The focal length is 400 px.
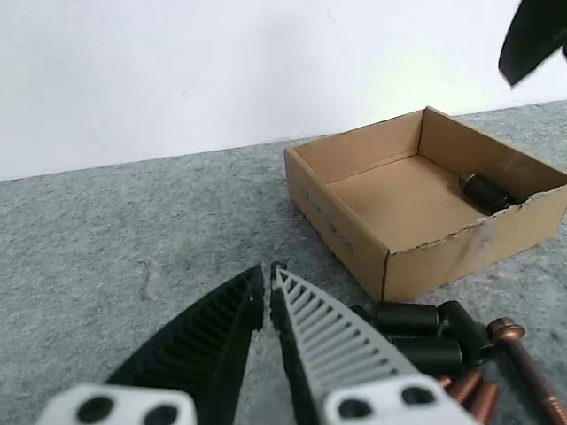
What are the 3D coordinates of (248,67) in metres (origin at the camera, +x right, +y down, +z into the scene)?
(-0.038, -0.153, 0.421)

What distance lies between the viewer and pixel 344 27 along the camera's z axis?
1.341 ft

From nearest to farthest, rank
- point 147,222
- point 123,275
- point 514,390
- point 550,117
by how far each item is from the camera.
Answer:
point 514,390 → point 123,275 → point 147,222 → point 550,117

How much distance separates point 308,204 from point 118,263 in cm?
16.1

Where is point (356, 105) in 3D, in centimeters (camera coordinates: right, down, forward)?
(8.3, -12.2, 45.7)

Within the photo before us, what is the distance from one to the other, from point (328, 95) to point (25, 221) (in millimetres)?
336

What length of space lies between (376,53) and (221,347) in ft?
1.329

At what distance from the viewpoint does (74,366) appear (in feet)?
0.812

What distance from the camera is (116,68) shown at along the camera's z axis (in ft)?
1.339

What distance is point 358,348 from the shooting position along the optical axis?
9.1 centimetres

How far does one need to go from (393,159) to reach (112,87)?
298mm

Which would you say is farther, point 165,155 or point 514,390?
point 165,155

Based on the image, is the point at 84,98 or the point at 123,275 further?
the point at 84,98

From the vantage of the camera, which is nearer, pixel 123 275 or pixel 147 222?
pixel 123 275

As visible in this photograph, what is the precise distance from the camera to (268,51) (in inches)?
16.30

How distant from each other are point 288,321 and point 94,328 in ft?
0.708

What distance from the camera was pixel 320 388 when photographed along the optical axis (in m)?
0.079

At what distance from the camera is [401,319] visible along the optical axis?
0.233 metres

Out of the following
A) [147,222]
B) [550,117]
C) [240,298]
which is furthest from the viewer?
[550,117]

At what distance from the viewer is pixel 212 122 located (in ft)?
1.480

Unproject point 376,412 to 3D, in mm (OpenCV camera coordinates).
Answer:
(16, 35, 70)

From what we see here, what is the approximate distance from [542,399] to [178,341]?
0.192 m

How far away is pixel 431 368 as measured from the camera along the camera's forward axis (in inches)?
8.31
